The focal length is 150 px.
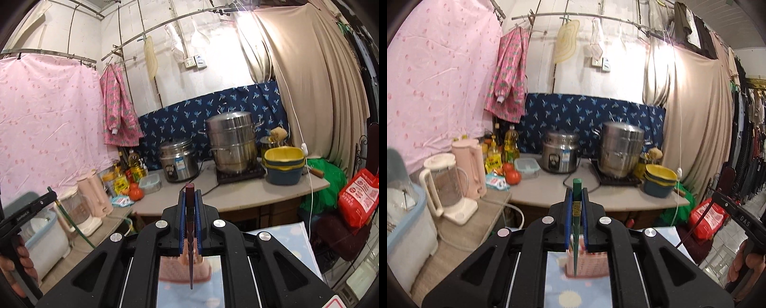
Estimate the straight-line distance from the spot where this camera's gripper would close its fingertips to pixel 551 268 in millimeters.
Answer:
394

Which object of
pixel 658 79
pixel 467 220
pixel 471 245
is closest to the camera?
pixel 471 245

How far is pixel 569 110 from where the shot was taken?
107.4 centimetres

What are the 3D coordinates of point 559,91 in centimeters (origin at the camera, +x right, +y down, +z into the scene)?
(-14.5, -51.5, 113.1)

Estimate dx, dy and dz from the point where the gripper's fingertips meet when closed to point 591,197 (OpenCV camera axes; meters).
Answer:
(0.077, 0.192, 0.592)

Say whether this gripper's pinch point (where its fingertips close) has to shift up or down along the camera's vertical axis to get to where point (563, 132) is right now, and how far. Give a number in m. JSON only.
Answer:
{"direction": "up", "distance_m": 0.169}

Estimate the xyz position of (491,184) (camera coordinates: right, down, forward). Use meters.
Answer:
(-0.422, 0.151, 0.624)

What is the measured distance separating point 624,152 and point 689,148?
736mm

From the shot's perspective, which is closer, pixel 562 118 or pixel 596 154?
pixel 562 118

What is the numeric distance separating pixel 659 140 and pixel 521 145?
3.823 ft

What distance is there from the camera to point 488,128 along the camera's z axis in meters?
0.90

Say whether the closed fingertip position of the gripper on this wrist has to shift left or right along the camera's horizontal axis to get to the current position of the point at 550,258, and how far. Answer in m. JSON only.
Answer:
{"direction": "left", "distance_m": 0.085}

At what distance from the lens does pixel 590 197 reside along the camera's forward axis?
0.73m

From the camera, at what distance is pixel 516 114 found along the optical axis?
995mm

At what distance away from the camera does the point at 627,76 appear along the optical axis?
1112 mm

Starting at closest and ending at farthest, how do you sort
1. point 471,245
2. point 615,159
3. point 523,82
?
point 471,245 < point 615,159 < point 523,82

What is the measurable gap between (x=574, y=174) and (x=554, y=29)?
1.27 meters

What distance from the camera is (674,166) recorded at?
106.9 centimetres

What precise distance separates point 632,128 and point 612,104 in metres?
0.39

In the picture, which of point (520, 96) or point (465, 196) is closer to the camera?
point (465, 196)

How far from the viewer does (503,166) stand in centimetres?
78.4

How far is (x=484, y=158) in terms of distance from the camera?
73.4 cm

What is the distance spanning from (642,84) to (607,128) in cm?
72.1

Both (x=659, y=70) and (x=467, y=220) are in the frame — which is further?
(x=659, y=70)

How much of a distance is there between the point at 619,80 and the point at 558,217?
4.275ft

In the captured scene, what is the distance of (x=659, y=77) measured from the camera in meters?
0.97

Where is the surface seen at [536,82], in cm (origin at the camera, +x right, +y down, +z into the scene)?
(-33.4, -60.3, 109.2)
